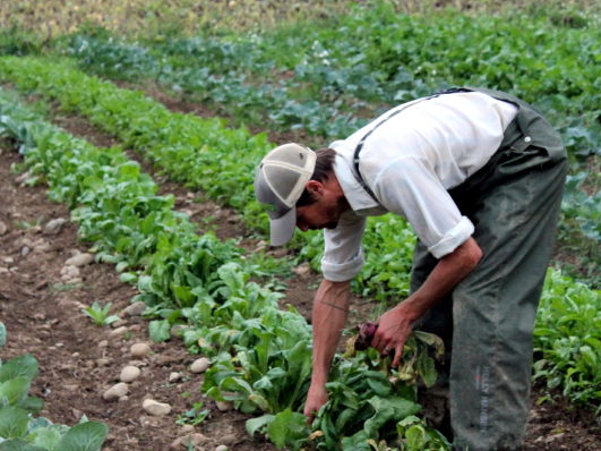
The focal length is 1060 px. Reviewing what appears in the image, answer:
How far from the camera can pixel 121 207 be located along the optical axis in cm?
689

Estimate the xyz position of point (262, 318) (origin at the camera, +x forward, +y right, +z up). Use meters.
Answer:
(4.71, -0.17, -0.42)

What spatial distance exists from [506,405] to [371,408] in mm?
519

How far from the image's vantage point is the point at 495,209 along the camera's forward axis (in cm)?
380

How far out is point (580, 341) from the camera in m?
4.51

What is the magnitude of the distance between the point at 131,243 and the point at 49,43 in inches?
466

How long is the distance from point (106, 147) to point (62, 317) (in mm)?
4093

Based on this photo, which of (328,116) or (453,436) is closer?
(453,436)

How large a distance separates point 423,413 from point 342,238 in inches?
31.0

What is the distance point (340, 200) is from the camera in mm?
3680

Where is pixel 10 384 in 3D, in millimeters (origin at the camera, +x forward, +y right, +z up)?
(3911, -1083, -595)

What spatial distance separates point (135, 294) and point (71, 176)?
6.40 ft

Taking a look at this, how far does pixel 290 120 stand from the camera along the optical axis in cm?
967

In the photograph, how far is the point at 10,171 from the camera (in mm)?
9108

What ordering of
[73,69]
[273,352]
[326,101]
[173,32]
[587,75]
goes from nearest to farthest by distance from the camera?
[273,352]
[587,75]
[326,101]
[73,69]
[173,32]

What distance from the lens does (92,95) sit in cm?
1113

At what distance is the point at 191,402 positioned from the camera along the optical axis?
15.4 feet

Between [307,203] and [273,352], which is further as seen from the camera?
[273,352]

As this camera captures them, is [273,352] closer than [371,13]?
Yes

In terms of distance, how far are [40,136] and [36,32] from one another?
9.71 meters

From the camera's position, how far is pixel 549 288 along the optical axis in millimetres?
5013

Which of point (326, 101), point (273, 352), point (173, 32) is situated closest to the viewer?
point (273, 352)

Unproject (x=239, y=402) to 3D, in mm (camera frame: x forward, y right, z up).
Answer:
(4431, -257, -745)
